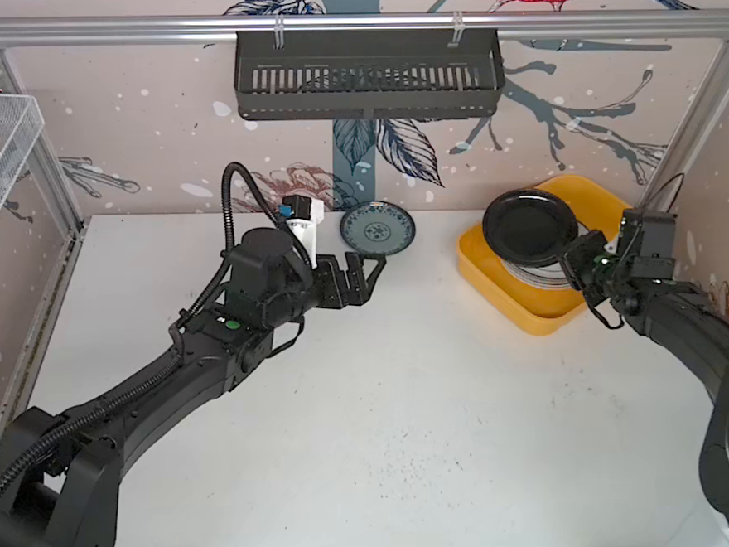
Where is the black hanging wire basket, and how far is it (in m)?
(301, 79), 1.076 m
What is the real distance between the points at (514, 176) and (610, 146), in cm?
18.1
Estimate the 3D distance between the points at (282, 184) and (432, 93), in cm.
34.6
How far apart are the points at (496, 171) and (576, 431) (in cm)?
51.2
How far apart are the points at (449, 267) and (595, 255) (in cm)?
33.8
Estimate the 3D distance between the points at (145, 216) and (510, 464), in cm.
83.4
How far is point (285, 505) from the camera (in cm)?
86.9
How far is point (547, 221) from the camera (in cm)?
99.7
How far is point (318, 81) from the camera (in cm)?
107.3
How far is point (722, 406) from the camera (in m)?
0.51
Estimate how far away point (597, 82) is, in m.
1.05
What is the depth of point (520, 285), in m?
1.10
